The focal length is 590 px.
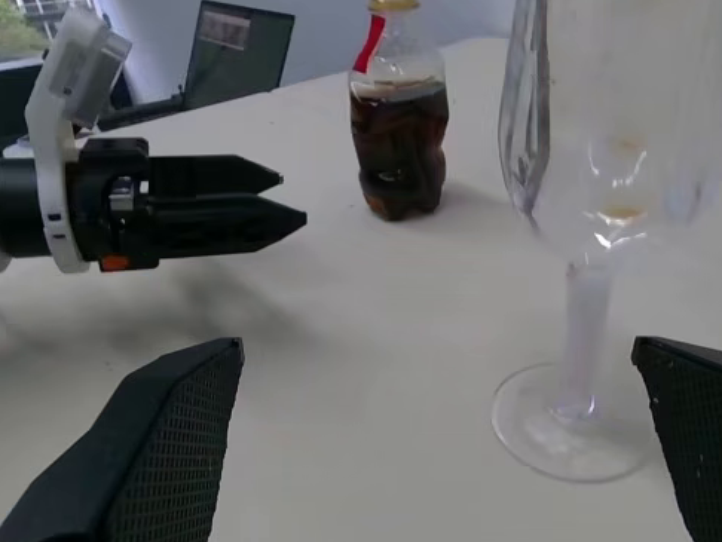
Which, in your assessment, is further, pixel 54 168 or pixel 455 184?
pixel 455 184

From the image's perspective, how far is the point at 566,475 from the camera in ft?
0.73

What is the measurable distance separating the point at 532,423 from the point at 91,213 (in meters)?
0.22

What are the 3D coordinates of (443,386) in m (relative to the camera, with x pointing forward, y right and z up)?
(0.273, 0.039, -0.054)

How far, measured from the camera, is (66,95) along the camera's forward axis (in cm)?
25.7

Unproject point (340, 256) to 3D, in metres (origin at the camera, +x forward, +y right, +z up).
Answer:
(0.386, -0.013, 0.009)

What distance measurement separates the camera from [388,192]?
0.41m

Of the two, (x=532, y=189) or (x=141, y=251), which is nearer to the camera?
(x=532, y=189)

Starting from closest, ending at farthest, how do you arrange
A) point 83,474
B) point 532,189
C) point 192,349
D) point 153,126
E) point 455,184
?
point 83,474 → point 192,349 → point 532,189 → point 455,184 → point 153,126

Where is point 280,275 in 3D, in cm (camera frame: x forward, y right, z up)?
(37.1, -5.0, -0.3)

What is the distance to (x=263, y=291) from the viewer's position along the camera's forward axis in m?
0.36

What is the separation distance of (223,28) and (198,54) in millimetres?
85

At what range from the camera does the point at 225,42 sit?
3.308ft

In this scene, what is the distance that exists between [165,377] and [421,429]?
0.19 meters

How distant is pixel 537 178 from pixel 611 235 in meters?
0.03

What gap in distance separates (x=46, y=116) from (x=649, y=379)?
26.1 cm

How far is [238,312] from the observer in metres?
0.34

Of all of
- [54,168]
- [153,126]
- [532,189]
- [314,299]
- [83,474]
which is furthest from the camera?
[153,126]

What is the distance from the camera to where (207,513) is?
82 mm

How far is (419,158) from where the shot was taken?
39.6cm

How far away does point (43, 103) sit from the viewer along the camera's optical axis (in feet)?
0.85

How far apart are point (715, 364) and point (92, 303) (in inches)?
14.10
